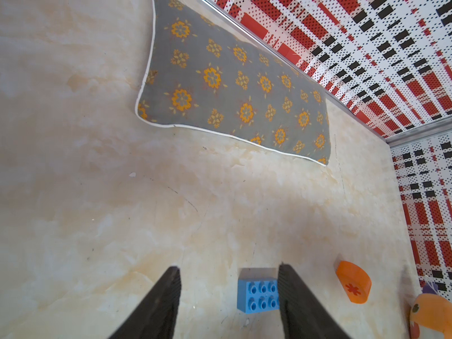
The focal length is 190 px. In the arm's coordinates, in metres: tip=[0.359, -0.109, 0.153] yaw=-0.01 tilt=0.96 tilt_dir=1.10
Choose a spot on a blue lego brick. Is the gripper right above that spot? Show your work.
Blue lego brick: pixel (256, 291)
Spot straight below the gripper: (158, 258)
Error right in the picture ≈ 0.119 m
Error up in the picture ≈ -0.038 m
Picture right, in the arm's axes = (cos(yaw), sin(yaw)) = (cos(-0.01), sin(-0.01)) = (1.000, -0.010)
Picture up, in the arm's axes = (-sin(yaw), cos(yaw)) = (0.010, 1.000)
Move = error right × picture right + error up × picture up = 0.119 × (1.000, -0.010) + (-0.038) × (0.010, 1.000) = (0.119, -0.039) m
Goal = tip + move = (0.359, -0.109) + (0.119, -0.039) = (0.478, -0.148) m
Distance to move = √(0.119² + (-0.039)²) = 0.125 m
Lined up (within 0.02 m)? 0.125 ≥ 0.02, so no
